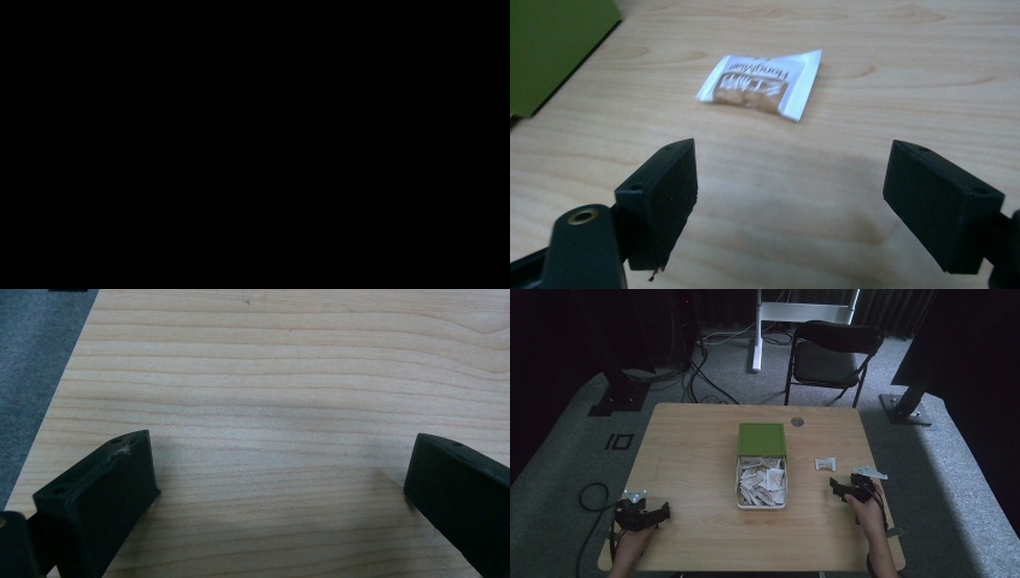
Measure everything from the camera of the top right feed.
[INFO] more distant of the spot at pixel [635, 82] / the spot at pixel [865, 98]: spot at pixel [635, 82]
[INFO] more distant of the spot at pixel [864, 204] / the spot at pixel [551, 12]: spot at pixel [551, 12]
[INFO] more distant of the spot at pixel [532, 242] / the spot at pixel [566, 142]: spot at pixel [566, 142]
[INFO] more distant of the sachet seen at [762, 86] / the spot at pixel [712, 72]: spot at pixel [712, 72]
[INFO] 3D distance between the spot at pixel [865, 98] and the sachet seen at [762, 86] (metres): 0.060
[INFO] distance between the spot at pixel [635, 82] and the spot at pixel [864, 204] (metres): 0.166
